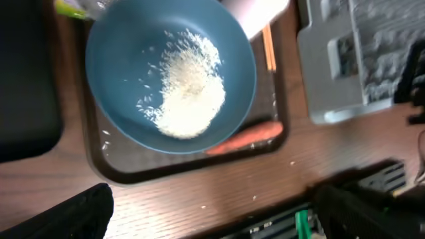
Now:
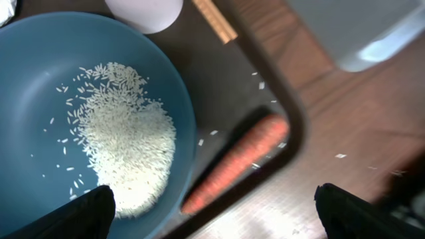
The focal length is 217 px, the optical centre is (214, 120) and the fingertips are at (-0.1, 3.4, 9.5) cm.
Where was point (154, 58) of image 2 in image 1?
[242, 55]
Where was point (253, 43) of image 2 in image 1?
[282, 78]
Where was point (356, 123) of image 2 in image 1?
[306, 149]
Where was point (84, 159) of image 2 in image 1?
[159, 85]
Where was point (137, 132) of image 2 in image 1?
[203, 88]
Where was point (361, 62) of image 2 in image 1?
[323, 118]
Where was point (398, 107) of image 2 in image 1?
[325, 150]
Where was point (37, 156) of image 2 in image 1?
[131, 62]
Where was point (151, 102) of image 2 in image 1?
[216, 76]
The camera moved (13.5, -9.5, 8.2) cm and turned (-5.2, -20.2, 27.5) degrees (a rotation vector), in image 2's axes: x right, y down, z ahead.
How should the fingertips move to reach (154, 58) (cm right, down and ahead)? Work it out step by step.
Match in image 1: (242, 55)
Lens distortion: small
Corrected for the turn = (242, 55) rotated by (5.2, 20.2, -27.5) degrees = (282, 1)
Parallax in x = 282 − 154 = 128 px
Pixels from centre = 282 − 214 = 68 px
Depth = (focal length × move right − pixels from centre × move ahead) ÷ parallax = (217 × 13.5 − 68 × 8.2) ÷ 128 = (2929.5 − 557.6) ÷ 128 = 2371.9 ÷ 128 = 18.5 cm
Right of the camera = (x − centre x) × depth ÷ focal length = (154 − 214) × 18.5 ÷ 217 = -5.1 cm
Down from the camera = (y − centre y) × depth ÷ focal length = (58 − 120) × 18.5 ÷ 217 = -5.3 cm
From the fingertips = (right, down, depth) − fingertips = (-5.1, -5.3, 18.5) − (-0.1, 3.4, 9.5) = (-5.0, -8.7, 9.0) cm
Would the fingertips close on that exact spot? no
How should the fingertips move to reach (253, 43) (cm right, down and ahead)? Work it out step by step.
Match in image 1: (282, 78)
Lens distortion: small
Corrected for the turn = (282, 78) rotated by (5.2, 20.2, -27.5) degrees = (340, -5)
Parallax in x = 340 − 253 = 87 px
Pixels from centre = 340 − 214 = 126 px
Depth = (focal length × move right − pixels from centre × move ahead) ÷ parallax = (217 × 13.5 − 126 × 8.2) ÷ 87 = (2929.5 − 1033.2) ÷ 87 = 1896.3 ÷ 87 = 21.8 cm
Right of the camera = (x − centre x) × depth ÷ focal length = (253 − 214) × 21.8 ÷ 217 = 3.9 cm
Down from the camera = (y − centre y) × depth ÷ focal length = (43 − 120) × 21.8 ÷ 217 = -7.7 cm
From the fingertips = (right, down, depth) − fingertips = (3.9, -7.7, 21.8) − (-0.1, 3.4, 9.5) = (4.0, -11.1, 12.3) cm
Would the fingertips close on that exact spot? no
